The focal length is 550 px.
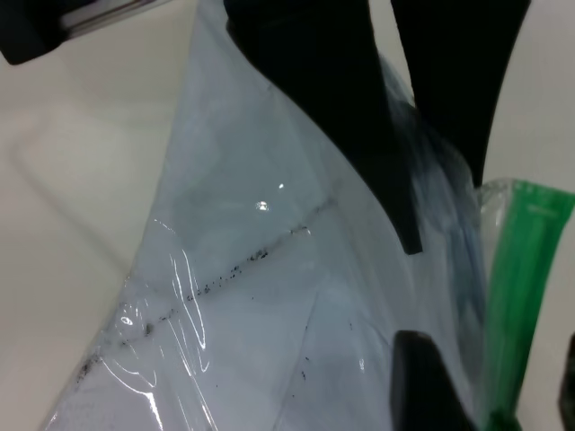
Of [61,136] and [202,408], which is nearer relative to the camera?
[202,408]

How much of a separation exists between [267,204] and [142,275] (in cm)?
8.4

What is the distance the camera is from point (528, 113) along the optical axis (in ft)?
1.15

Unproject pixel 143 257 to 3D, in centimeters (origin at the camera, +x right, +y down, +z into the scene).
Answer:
(-8.1, 2.2, 31.8)

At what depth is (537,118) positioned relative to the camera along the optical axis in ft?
1.15

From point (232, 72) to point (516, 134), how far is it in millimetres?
185

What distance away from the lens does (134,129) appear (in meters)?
0.34

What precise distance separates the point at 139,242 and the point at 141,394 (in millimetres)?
85

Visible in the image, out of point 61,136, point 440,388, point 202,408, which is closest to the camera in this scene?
point 440,388

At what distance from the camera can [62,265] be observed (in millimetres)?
317

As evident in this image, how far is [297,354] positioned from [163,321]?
0.254 feet

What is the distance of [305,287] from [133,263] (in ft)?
0.33

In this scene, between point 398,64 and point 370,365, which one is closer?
point 370,365

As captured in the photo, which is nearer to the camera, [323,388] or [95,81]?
[323,388]

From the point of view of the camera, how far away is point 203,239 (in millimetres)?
322

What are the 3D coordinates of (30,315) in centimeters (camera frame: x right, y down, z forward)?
(-14.1, 5.3, 30.8)

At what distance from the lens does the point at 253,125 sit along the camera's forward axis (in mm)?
346

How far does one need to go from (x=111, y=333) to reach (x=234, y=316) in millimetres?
68

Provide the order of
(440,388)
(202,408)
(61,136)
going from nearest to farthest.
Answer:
1. (440,388)
2. (202,408)
3. (61,136)

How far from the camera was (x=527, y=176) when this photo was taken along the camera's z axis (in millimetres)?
337

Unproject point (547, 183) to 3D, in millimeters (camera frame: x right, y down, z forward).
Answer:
(161, -22, 336)

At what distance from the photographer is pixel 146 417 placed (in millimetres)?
291

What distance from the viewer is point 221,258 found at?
318 millimetres
